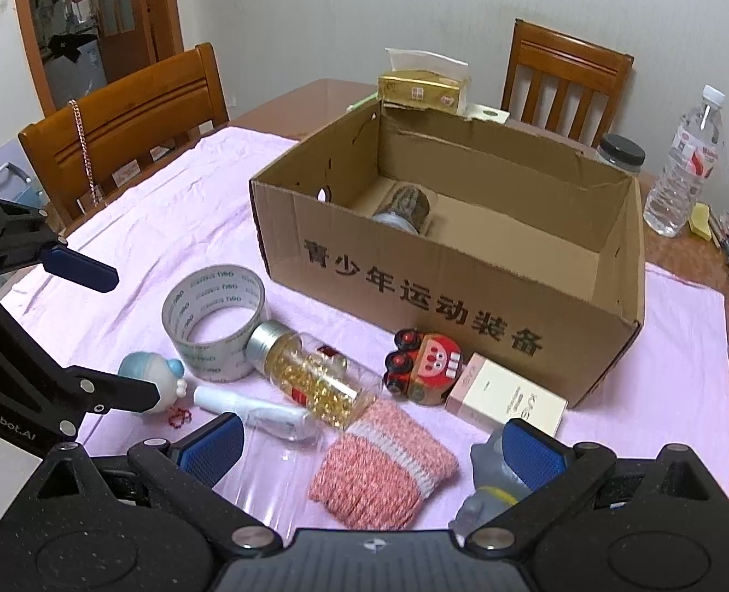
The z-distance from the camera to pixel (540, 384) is 27.2 cm.
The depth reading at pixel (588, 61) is 93.9 cm.
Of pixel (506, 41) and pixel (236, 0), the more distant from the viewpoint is pixel (236, 0).
